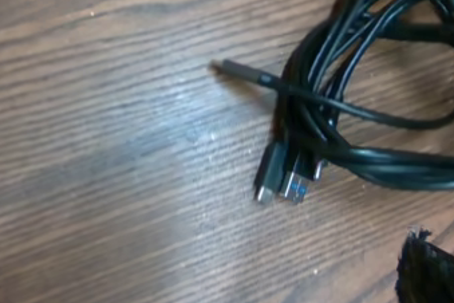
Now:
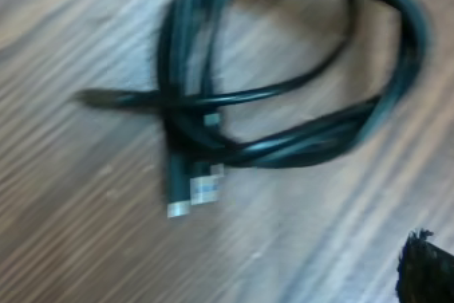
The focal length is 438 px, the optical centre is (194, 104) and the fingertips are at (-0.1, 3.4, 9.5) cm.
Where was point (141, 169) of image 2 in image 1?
[243, 148]
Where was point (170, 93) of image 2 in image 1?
[301, 86]
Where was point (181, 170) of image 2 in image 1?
[279, 161]
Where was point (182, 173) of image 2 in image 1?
[280, 164]
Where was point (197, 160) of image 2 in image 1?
[296, 158]
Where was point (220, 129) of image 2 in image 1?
[336, 132]
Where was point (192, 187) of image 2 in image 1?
[285, 178]
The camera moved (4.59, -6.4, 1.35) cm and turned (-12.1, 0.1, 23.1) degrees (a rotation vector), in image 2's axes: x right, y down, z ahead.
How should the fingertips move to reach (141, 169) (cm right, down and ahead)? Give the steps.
In image 1: (243, 148)
Lens distortion: small
With the camera's turn undone = (243, 148) rotated by (12.1, -0.1, -23.1) degrees = (237, 35)
Parallax in y = 35 - 169 = -134 px
Pixels from centre = 35 - 104 = -69 px
Depth = (focal length * move down - pixels from centre * move ahead) / parallax = (438 * (-6.4) - (-69) * 1.35) / (-134) = (-2803.2 - (-93.15)) / (-134) = -2710.05 / (-134) = 20.2 cm
Right of the camera = (x - centre x) * depth / focal length = (141 - 194) * 20.2 / 438 = -2.4 cm
Down from the camera = (y - centre y) * depth / focal length = (169 - 104) * 20.2 / 438 = 3.0 cm
Offset = (right, down, depth) - fingertips = (-2.4, 3.0, 20.2) - (-0.1, 3.4, 9.5) = (-2.3, -0.4, 10.7) cm
Between the fingers? no
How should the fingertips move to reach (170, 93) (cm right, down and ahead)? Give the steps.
In image 1: (301, 86)
Lens distortion: small
With the camera's turn undone = (301, 86) rotated by (12.1, -0.1, -23.1) degrees = (269, -49)
Parallax in y = -49 - 93 = -142 px
Pixels from centre = -49 - 104 = -153 px
Depth = (focal length * move down - pixels from centre * move ahead) / parallax = (438 * (-6.4) - (-153) * 1.35) / (-142) = (-2803.2 - (-206.55)) / (-142) = -2596.65 / (-142) = 18.3 cm
Right of the camera = (x - centre x) * depth / focal length = (170 - 194) * 18.3 / 438 = -1.0 cm
Down from the camera = (y - centre y) * depth / focal length = (93 - 104) * 18.3 / 438 = -0.5 cm
Offset = (right, down, depth) - fingertips = (-1.0, -0.5, 18.3) - (-0.1, 3.4, 9.5) = (-0.9, -3.9, 8.8) cm
Between the fingers? no
